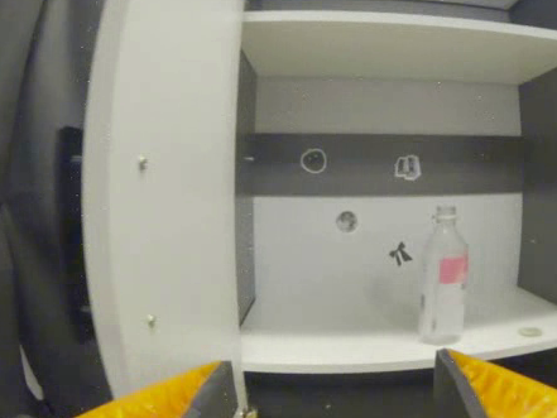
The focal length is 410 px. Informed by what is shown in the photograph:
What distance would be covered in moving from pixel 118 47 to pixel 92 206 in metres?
0.09

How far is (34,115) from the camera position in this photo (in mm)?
854

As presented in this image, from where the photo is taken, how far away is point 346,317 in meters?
0.62

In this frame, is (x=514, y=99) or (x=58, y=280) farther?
(x=58, y=280)

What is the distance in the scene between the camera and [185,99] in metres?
0.28

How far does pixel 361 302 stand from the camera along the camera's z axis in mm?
695

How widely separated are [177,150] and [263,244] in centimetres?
47.8

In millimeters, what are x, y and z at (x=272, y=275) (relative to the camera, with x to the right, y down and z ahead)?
(-13, 140, 734)

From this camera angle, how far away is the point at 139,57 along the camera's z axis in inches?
7.72

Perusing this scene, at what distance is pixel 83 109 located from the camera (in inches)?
34.58

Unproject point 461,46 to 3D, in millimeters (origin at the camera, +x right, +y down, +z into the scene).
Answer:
(259, -259, 487)

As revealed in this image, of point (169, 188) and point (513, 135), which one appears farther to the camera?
point (513, 135)

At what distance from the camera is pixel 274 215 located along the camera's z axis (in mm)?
726

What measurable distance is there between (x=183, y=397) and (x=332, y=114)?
2.132 feet

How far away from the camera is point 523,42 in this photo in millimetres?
439

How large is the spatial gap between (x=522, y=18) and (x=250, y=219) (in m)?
0.67

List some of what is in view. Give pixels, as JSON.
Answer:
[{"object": "clear bottle", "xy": [443, 275]}]

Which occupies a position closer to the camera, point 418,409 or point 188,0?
point 188,0
